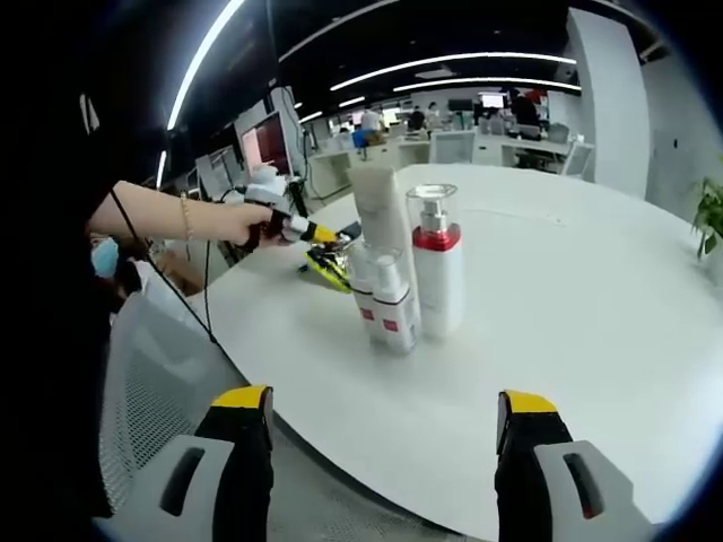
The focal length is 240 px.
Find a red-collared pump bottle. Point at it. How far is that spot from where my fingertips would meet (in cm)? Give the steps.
Where the fingertips would meet: at (395, 377), depth ≈ 12.8 cm
Red-collared pump bottle: at (430, 202), depth ≈ 17.7 cm
Forward = object depth − fingertip depth = 17.7 − 12.8 = 4.9 cm
Right of the fingertips ≈ 3.2 cm
Down from the fingertips ≈ -11.7 cm
Distance = √(forward² + right² + down²) = √(4.9² + 3.2² + (-11.7)²) = 13.1 cm
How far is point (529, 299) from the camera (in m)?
0.276
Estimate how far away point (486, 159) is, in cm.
197.0
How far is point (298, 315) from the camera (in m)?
0.349
